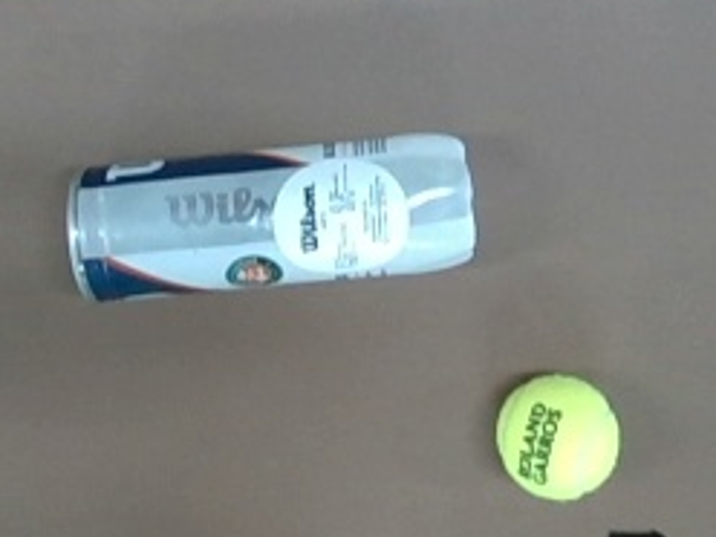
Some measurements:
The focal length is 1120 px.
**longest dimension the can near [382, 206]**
close to 209mm

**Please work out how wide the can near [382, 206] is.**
70mm, roughly.

